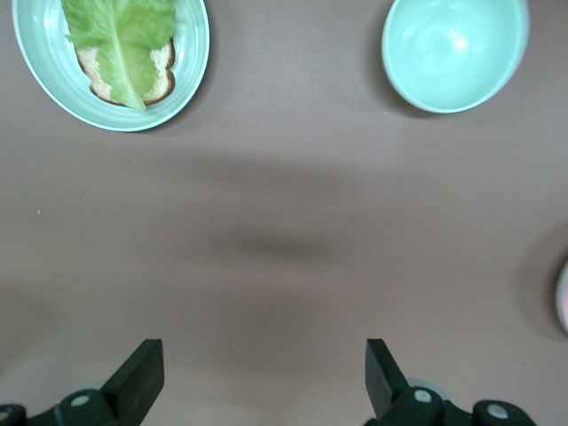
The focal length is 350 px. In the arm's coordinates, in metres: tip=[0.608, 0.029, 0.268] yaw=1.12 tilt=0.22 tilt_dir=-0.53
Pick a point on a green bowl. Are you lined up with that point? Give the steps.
Green bowl: at (453, 52)
Spot straight below the gripper: (281, 199)
Offset right in the image: about 0.189 m
Offset up in the image: about 0.162 m
Image right, in the arm's axes = (cos(yaw), sin(yaw)) = (cos(1.12), sin(1.12)) = (0.436, 0.900)
Image up, in the arm's axes = (-sin(yaw), cos(yaw)) = (-0.900, 0.436)
Move = offset right * image right + offset up * image up = 0.189 * (0.436, 0.900) + 0.162 * (-0.900, 0.436) = (-0.063, 0.241) m
New position = tip + move = (0.608, 0.029) + (-0.063, 0.241) = (0.545, 0.270) m
Distance to move = sqrt((-0.063)^2 + 0.241^2) = 0.249 m
Lined up (within 0.02 m)? 0.249 >= 0.02, so no
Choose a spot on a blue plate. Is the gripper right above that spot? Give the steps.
Blue plate: at (40, 22)
Spot straight below the gripper: (281, 199)
Offset right in the image: about -0.250 m
Offset up in the image: about 0.199 m
Image right, in the arm's axes = (cos(yaw), sin(yaw)) = (cos(1.12), sin(1.12)) = (0.436, 0.900)
Image up, in the arm's axes = (-sin(yaw), cos(yaw)) = (-0.900, 0.436)
Move = offset right * image right + offset up * image up = -0.250 * (0.436, 0.900) + 0.199 * (-0.900, 0.436) = (-0.288, -0.138) m
New position = tip + move = (0.608, 0.029) + (-0.288, -0.138) = (0.320, -0.109) m
Distance to move = sqrt((-0.288)^2 + (-0.138)^2) = 0.319 m
Lined up (within 0.02 m)? 0.319 >= 0.02, so no
